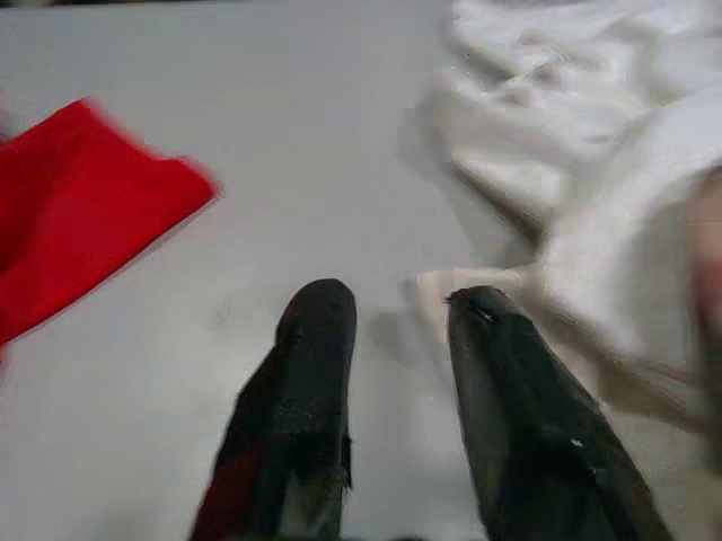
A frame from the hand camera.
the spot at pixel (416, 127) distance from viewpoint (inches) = 10.3
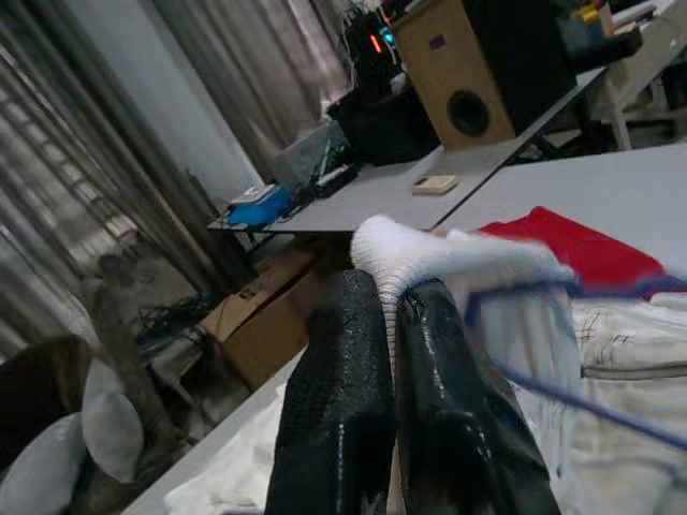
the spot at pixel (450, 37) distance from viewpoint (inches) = 33.0
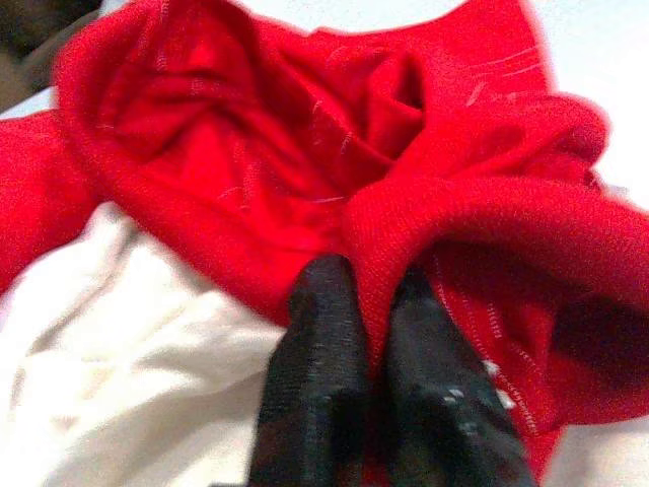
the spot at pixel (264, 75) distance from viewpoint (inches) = 6.0
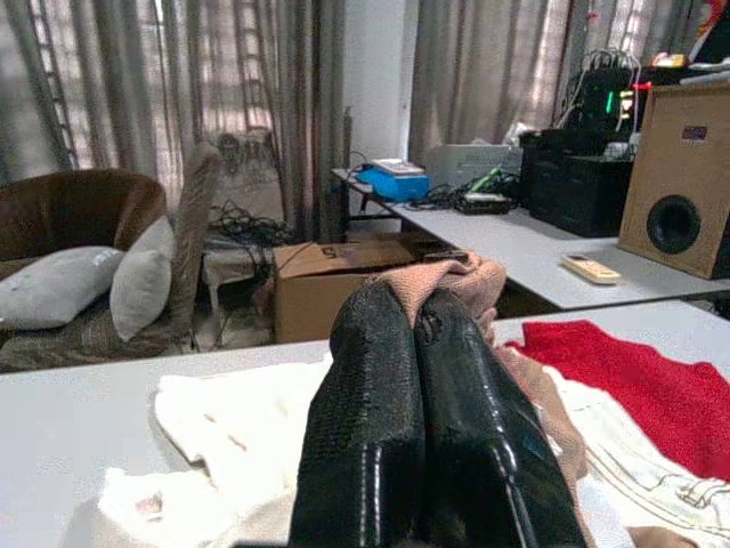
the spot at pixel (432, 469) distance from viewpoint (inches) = 2.4
